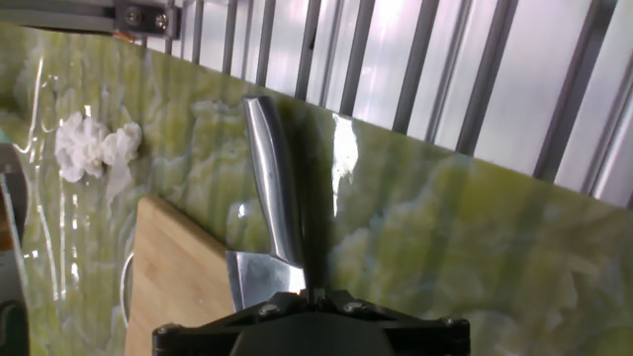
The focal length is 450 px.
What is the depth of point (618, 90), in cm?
18.8
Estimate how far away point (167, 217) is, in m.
0.398
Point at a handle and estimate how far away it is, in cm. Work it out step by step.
Position in the image: (269, 144)
Edge pixels: (260, 96), (288, 262)
Apparent size = √((288 − 260)² + (262 − 96)²) = 168 px
Real size ≈ 11.1 cm
Distance = focal length × real size ÷ apparent size = 450 × 11.1 ÷ 168 = 29.7 cm
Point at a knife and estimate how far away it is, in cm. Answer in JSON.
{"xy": [264, 275], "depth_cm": 32.0}
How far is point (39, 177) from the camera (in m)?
0.627
